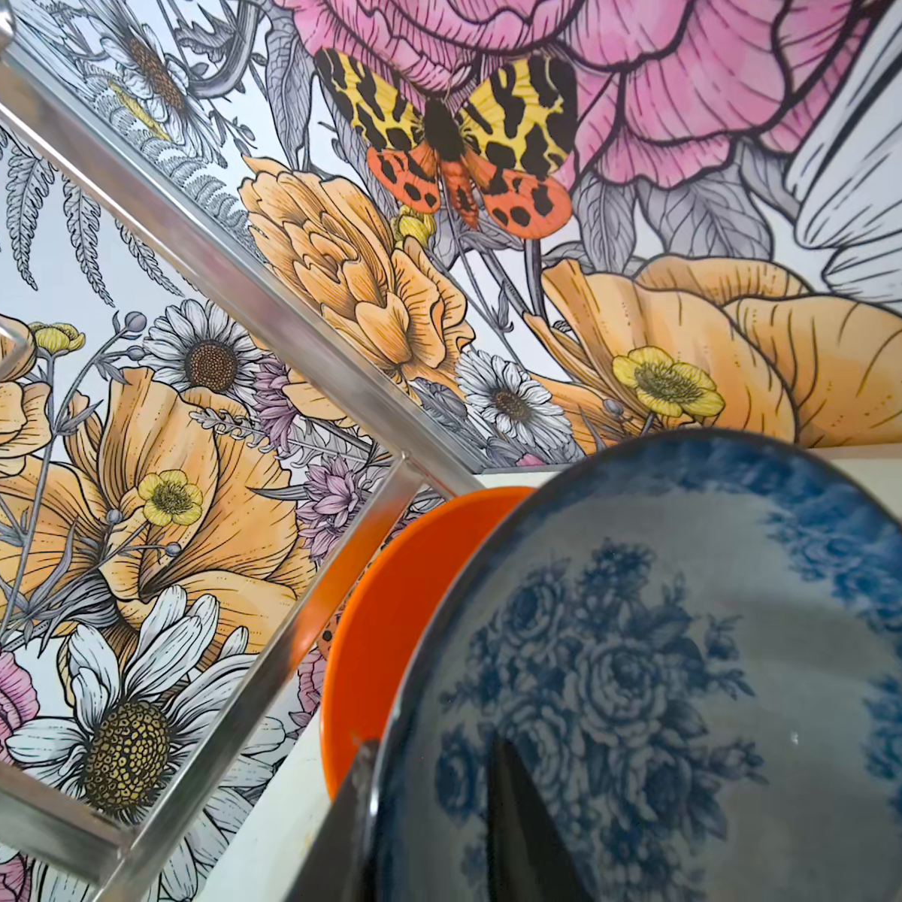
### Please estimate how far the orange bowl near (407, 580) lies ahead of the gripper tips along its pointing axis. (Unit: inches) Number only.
2.1

